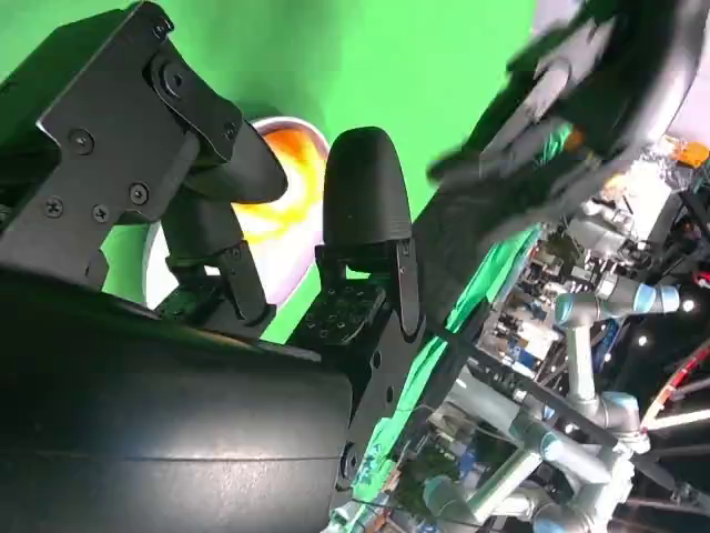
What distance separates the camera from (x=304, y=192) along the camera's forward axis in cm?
33.8

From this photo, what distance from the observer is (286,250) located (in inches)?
14.11

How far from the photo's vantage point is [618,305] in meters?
0.980

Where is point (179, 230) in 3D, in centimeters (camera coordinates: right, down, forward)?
(-5.1, -1.2, 12.5)

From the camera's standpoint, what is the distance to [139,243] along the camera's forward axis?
25.6cm

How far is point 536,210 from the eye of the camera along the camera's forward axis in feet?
0.703

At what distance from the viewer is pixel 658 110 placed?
0.188 meters

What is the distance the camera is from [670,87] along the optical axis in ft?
0.606

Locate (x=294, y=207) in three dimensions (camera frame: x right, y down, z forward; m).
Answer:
(-0.047, -0.050, 0.339)

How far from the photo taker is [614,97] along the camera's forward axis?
19.4 cm

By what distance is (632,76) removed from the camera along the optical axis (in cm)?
19.0
